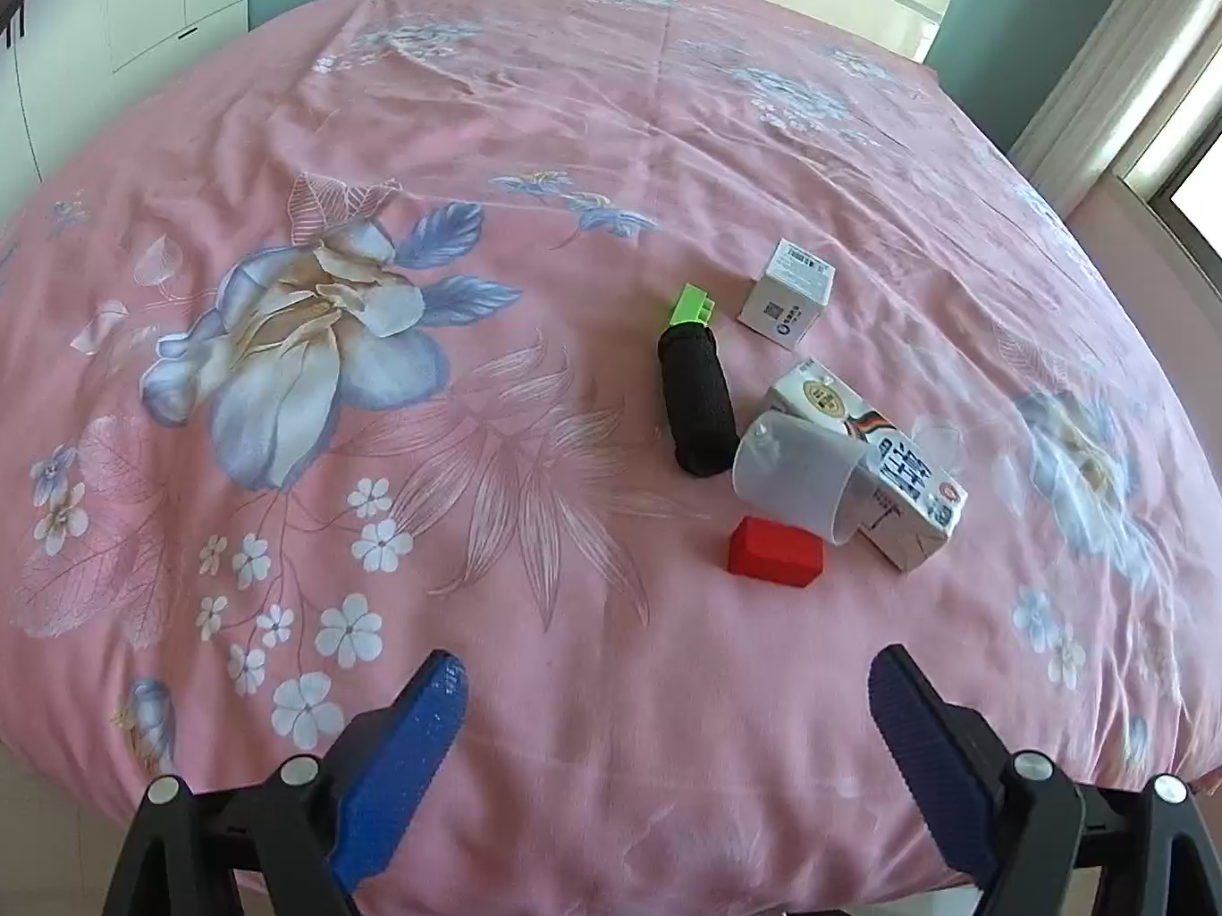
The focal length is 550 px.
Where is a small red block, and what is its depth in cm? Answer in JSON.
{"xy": [767, 550], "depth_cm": 23.7}
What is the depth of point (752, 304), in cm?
32.5
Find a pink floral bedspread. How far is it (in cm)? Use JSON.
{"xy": [306, 381], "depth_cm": 22.6}
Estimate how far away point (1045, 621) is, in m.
0.283
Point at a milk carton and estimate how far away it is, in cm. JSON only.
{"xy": [916, 498], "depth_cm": 25.2}
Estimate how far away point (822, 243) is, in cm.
41.4
